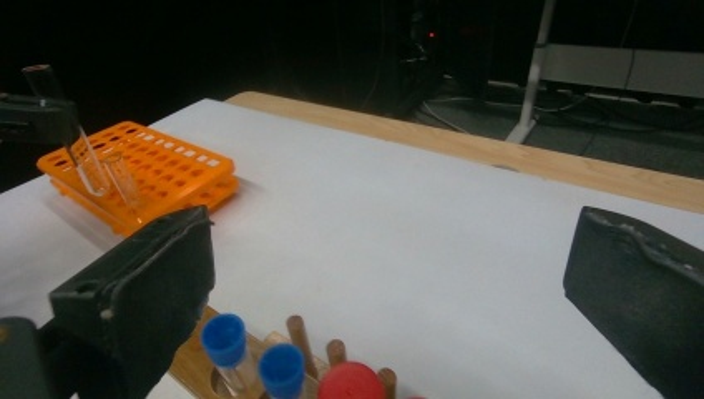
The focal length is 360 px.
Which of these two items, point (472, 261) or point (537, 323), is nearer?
point (537, 323)

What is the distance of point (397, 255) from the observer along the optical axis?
328mm

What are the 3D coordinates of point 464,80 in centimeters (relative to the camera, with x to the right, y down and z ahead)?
(59.8, -62.7, 190.8)

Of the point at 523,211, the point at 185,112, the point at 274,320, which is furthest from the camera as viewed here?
the point at 185,112

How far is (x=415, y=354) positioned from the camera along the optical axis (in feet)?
0.83

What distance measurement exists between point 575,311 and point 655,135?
5.826 feet

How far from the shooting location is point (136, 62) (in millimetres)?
1155

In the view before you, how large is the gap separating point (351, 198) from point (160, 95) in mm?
1135

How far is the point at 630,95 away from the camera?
1.77m

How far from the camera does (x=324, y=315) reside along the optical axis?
0.937 feet

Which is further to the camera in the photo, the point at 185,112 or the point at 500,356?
the point at 185,112

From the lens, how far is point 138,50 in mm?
1150

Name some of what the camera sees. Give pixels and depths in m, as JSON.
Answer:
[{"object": "orange rack", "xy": [168, 167], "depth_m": 0.402}]

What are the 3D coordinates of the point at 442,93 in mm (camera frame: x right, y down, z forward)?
(542, -623, 2140)

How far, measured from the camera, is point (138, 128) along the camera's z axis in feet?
1.61

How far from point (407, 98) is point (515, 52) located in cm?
67.0

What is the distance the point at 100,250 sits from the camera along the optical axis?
1.219ft

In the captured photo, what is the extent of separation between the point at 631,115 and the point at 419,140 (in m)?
1.74
